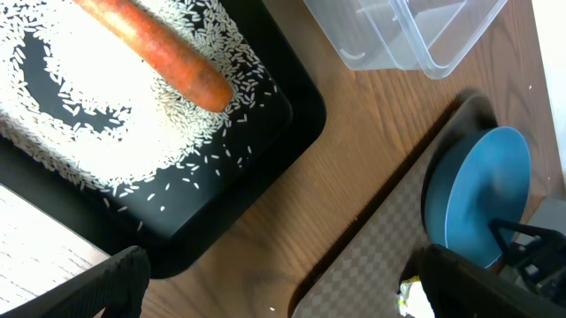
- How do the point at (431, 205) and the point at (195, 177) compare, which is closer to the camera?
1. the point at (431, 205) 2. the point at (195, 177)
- 2. the point at (195, 177)
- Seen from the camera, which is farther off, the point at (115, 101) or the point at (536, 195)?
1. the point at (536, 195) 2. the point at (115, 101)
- 1. the point at (536, 195)
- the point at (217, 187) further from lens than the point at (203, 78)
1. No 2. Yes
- 2. Yes
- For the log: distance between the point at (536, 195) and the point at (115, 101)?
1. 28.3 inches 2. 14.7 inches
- 1. 28.3 inches
